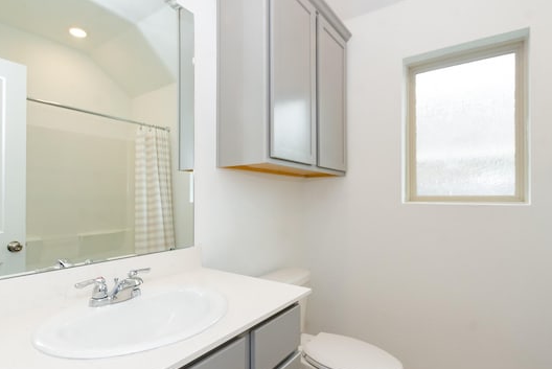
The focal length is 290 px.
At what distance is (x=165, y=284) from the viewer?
41.6 inches

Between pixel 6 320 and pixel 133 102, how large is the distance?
80 cm

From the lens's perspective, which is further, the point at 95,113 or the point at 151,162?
the point at 151,162

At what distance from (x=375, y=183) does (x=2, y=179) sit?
5.67 feet

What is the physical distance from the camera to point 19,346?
23.7 inches

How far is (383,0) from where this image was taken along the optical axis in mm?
1784

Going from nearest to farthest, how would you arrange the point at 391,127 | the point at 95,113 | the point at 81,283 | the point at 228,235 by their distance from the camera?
the point at 81,283
the point at 95,113
the point at 228,235
the point at 391,127

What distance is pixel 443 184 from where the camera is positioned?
5.79ft

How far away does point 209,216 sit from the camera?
4.59 ft

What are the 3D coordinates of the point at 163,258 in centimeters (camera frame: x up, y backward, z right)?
(-31, -118, -47)

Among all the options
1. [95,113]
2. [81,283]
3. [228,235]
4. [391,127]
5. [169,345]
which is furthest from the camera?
[391,127]

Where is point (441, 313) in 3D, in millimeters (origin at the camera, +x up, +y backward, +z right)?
(-699, -1628, 893)

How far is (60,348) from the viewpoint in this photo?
0.59 meters

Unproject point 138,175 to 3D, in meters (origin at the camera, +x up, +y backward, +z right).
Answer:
(0.04, -1.13, -0.55)

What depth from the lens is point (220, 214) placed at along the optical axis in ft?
4.78

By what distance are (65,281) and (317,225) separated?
150 centimetres

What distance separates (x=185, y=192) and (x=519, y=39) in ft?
6.05

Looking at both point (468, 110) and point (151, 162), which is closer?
point (151, 162)

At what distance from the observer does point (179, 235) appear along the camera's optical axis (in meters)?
1.26

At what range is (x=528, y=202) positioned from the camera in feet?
4.86

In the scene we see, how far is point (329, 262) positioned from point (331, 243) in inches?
5.3

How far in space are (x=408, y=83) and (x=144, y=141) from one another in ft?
5.19

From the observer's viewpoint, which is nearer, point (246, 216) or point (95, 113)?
point (95, 113)
